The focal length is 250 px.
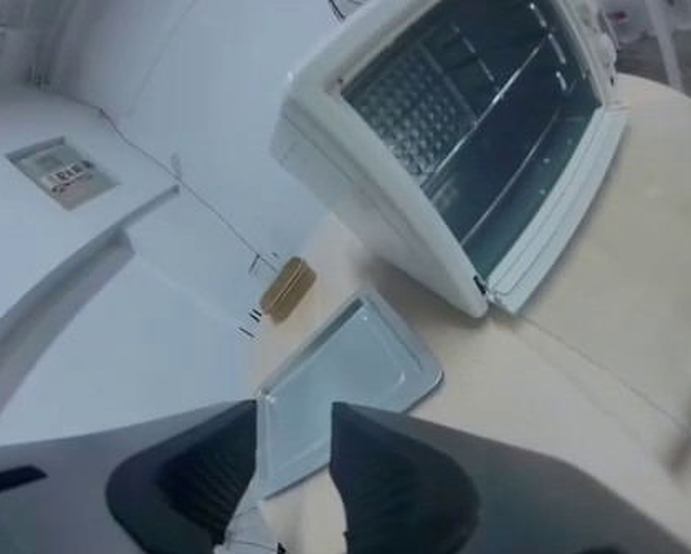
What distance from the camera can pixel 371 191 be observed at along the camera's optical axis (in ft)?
0.58

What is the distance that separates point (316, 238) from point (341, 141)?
2.153 ft

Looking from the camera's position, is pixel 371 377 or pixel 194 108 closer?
pixel 371 377

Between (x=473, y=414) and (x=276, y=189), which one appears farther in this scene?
(x=276, y=189)

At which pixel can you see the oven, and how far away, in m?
[433, 118], 0.404 m

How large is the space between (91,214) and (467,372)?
153.3cm

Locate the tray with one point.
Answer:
(343,386)

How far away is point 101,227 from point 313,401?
4.237 feet

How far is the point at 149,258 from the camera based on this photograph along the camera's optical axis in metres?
1.11

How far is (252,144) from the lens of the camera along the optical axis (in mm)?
1471

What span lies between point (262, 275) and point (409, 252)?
166.7 centimetres

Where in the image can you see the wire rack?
(491,101)

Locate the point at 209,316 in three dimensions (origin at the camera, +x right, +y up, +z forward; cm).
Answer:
(-77.3, -22.8, 127.4)

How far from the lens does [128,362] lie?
30.43 inches

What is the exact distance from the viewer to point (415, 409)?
0.25 meters

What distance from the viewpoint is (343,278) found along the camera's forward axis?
522 mm

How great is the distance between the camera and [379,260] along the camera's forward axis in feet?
1.53

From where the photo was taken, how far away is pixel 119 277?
94.3 centimetres

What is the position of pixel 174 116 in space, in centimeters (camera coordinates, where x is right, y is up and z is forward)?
(-111.2, 112.3, 128.2)

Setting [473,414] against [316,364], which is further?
[316,364]
